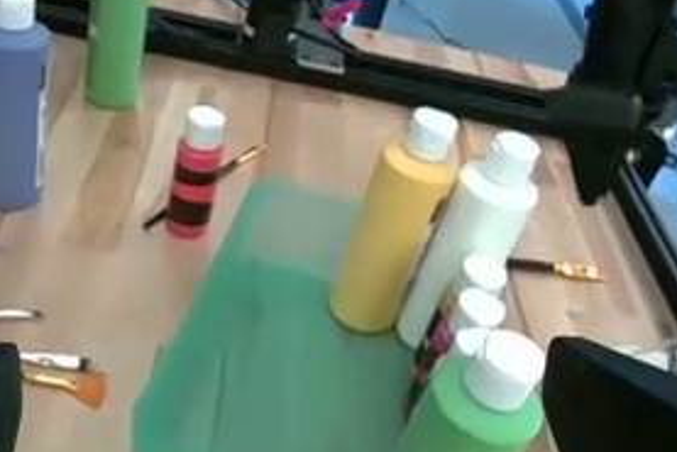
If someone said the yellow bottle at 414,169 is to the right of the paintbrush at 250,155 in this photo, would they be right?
yes
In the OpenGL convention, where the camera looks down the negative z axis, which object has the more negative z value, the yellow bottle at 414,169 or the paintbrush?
the paintbrush
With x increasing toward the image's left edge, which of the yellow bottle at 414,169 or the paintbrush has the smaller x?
the yellow bottle
